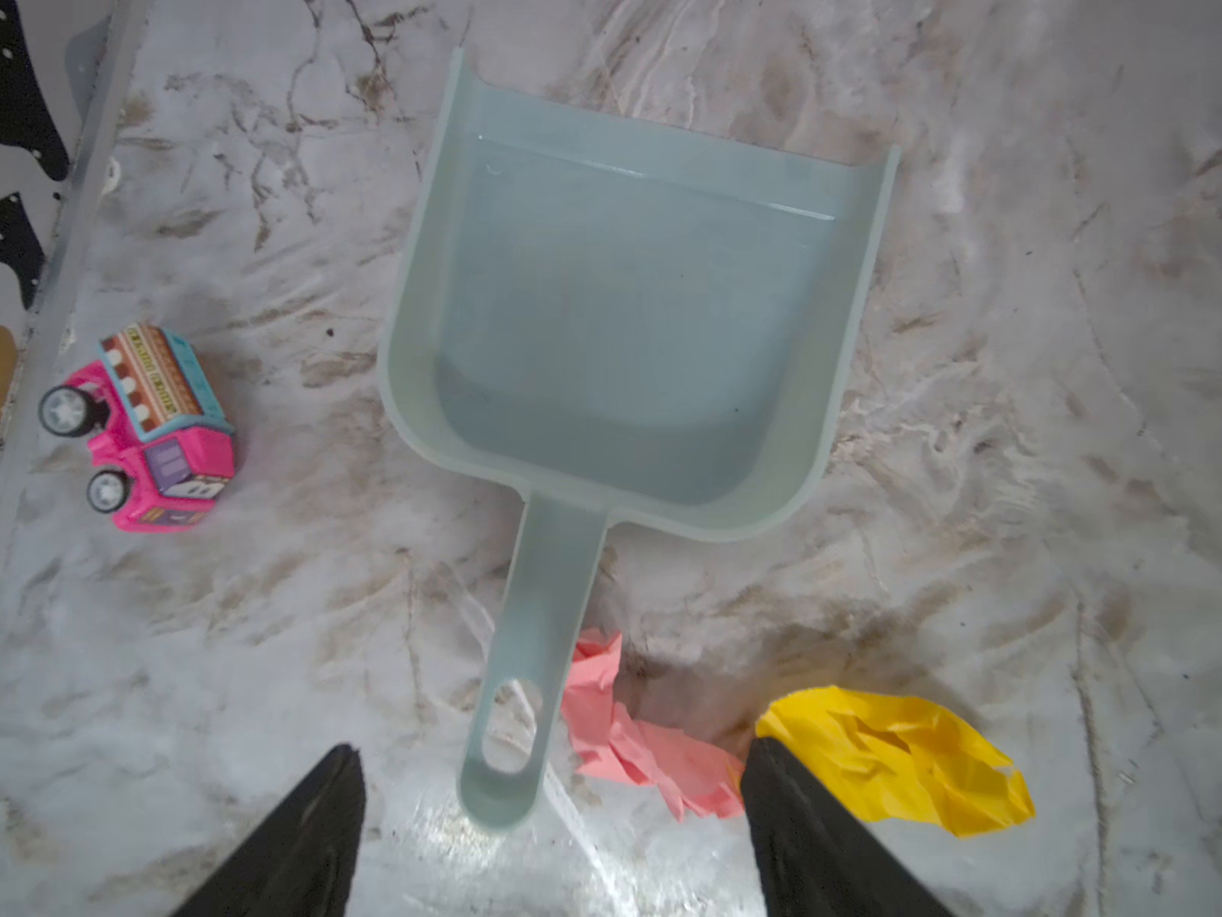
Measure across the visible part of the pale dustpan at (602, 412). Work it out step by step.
Real size ≈ 18.8 cm
Edges: (502, 829), (671, 127)
Size in pixels = √((671 − 502)² + (829 − 127)²) = 722 px
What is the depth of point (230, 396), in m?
0.166
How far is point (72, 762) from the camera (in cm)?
16.9
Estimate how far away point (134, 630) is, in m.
0.167
